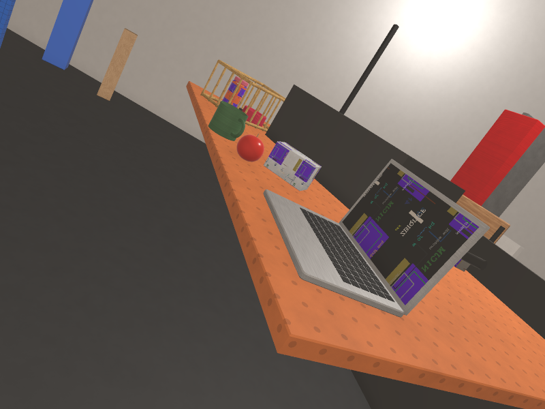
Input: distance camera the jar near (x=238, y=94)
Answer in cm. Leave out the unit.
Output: 151.5
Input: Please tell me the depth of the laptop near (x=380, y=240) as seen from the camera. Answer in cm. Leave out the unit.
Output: 75.5
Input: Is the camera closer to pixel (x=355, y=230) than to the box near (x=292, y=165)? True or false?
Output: True.
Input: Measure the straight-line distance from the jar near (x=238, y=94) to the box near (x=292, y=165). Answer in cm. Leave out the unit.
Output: 62.4
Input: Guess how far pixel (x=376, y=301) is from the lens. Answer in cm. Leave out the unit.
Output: 60.7
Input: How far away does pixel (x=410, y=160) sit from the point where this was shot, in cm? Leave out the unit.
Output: 106.2
